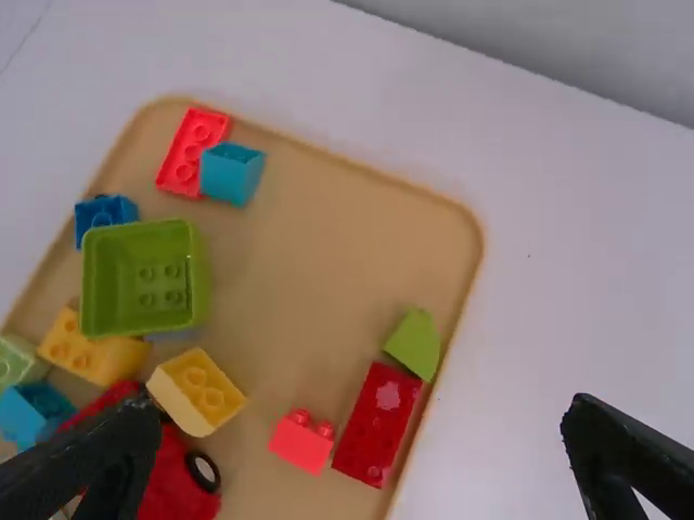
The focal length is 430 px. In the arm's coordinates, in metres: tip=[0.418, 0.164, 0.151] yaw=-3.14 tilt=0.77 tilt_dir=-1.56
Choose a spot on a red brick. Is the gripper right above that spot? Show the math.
Red brick: pixel (377, 426)
Spot straight below the gripper: (360, 407)
Error right in the image ~ 0.010 m
Error up in the image ~ -0.010 m
Image right, in the arm's axes = (cos(yaw), sin(yaw)) = (cos(-3.14), sin(-3.14)) = (-1.000, -0.002)
Image up, in the arm's axes = (-sin(yaw), cos(yaw)) = (0.002, -1.000)
Move = error right * image right + error up * image up = 0.010 * (-1.000, -0.002) + (-0.010) * (0.002, -1.000) = (-0.010, 0.010) m
Goal = tip + move = (0.418, 0.164) + (-0.010, 0.010) = (0.408, 0.174) m
Length of the move = sqrt((-0.010)**2 + 0.010**2) = 0.014 m
Lined up (within 0.02 m)? 0.014 < 0.02, so yes
